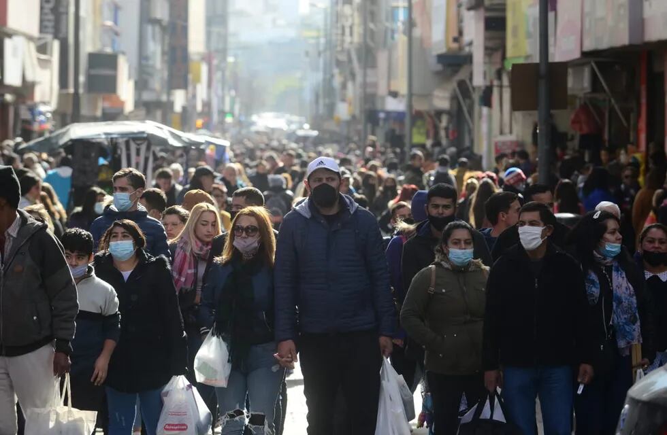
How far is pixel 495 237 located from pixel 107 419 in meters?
4.16

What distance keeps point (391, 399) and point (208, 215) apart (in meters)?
4.26

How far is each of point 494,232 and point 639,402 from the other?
9.54 m

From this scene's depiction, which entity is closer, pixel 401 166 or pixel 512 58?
pixel 512 58

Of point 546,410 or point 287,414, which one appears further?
point 287,414

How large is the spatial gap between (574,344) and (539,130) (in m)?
15.7

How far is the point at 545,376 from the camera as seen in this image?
15.4 meters

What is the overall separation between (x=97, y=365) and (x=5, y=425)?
1.78 meters

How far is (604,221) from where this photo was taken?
16547 mm

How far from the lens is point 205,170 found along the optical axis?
1108 inches

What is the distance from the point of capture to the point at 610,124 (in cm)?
5112

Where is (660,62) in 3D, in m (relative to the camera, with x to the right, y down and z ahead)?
(4.86, -2.31, 42.31)

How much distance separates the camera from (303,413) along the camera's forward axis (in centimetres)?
2189

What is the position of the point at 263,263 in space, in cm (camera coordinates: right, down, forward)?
(-40, 26, 1642)

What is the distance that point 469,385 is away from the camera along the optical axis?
16297 mm

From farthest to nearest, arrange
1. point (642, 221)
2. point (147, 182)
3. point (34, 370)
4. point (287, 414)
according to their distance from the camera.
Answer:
point (147, 182) → point (642, 221) → point (287, 414) → point (34, 370)

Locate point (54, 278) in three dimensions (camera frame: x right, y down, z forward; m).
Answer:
(-1.40, 0.30, 14.25)

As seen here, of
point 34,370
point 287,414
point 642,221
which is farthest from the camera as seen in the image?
point 642,221

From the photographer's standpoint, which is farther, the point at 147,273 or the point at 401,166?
the point at 401,166

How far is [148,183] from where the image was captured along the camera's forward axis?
41094mm

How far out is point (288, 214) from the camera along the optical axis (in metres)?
15.5

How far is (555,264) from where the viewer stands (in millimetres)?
15492

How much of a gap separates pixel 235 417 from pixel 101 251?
1.67 metres
